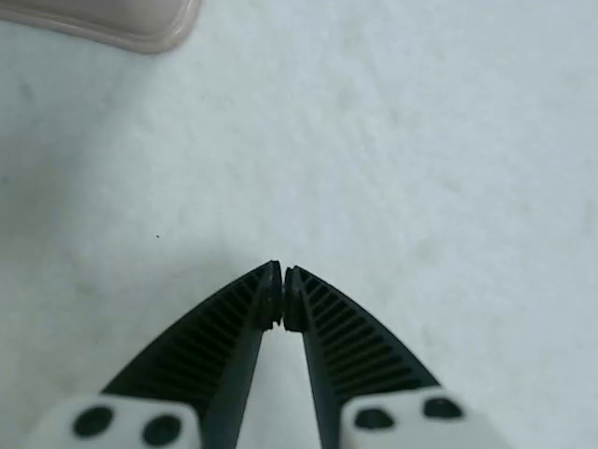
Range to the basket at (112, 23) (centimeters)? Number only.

16

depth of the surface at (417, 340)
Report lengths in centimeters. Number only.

16

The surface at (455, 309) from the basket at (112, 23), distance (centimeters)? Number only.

17

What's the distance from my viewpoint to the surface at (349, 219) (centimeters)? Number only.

16

